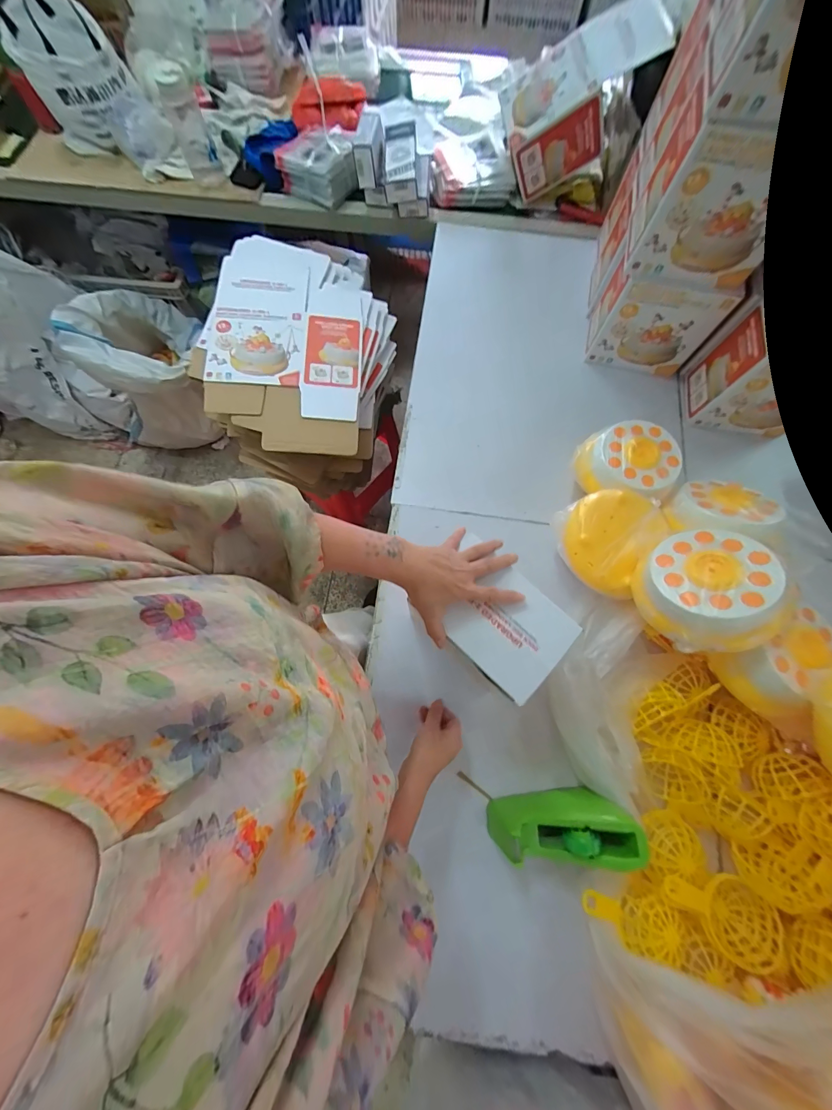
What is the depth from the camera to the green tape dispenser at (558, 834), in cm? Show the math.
Edges: (486, 822), (643, 831)
True size across the line of sight ~ 23.5 cm
Size in pixels = sqrt((643 - 486)**2 + (831 - 822)**2) = 157 px
Focal length ~ 360 px
Distance from the camera = focal length * true size / size in pixels = 360 * 23.5 / 157 = 53.9 cm
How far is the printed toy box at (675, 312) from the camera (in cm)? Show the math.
Edges: (586, 359), (745, 276)
True size across the line of sight ~ 36.0 cm
Size in pixels = sqrt((745 - 586)**2 + (359 - 276)**2) = 179 px
Distance from the camera = focal length * true size / size in pixels = 360 * 36.0 / 179 = 72.4 cm
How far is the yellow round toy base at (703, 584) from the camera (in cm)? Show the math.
Edges: (631, 591), (793, 591)
True size across the line of sight ~ 23.3 cm
Size in pixels = 793 - 631 = 162 px
Distance from the camera = focal length * true size / size in pixels = 360 * 23.3 / 162 = 51.8 cm
